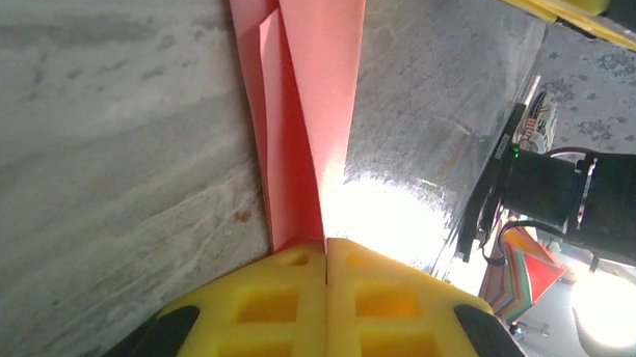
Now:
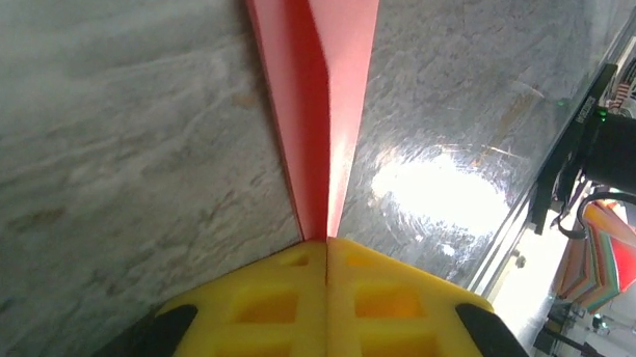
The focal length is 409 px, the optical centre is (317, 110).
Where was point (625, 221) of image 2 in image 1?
[535, 239]
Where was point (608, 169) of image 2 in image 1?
[521, 199]
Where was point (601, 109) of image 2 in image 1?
[514, 146]
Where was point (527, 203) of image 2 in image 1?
[457, 235]
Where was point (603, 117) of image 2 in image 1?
[516, 153]
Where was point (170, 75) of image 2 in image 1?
[190, 211]
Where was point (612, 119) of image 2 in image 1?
[523, 155]
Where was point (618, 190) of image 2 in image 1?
[529, 217]
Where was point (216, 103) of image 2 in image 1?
[222, 224]
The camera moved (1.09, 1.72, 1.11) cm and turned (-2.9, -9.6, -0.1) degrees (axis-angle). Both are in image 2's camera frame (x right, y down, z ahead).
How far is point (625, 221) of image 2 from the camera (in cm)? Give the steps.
Match in image 1: (535, 239)
Lens distortion: small
Without the rotation = (535, 239) rotated by (2.9, 9.6, 0.1) degrees = (628, 230)
Disparity in y = 230 - 221 = 9 px, too small to triangulate
Depth by eye ~ 63.2 cm
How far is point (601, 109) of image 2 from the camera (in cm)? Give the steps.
Match in image 1: (514, 146)
Lens distortion: small
Without the rotation = (514, 146) rotated by (2.9, 9.6, 0.1) degrees = (606, 128)
Disparity in y = 128 - 109 = 19 px
Pixels from centre = 128 - 110 = 18 px
Depth = (focal length * move down - pixels from centre * move ahead) / disparity = (409 * 1.72 - 18 * 1.11) / 19 = (703.48 - 19.98) / 19 = 683.5 / 19 = 36.0 cm
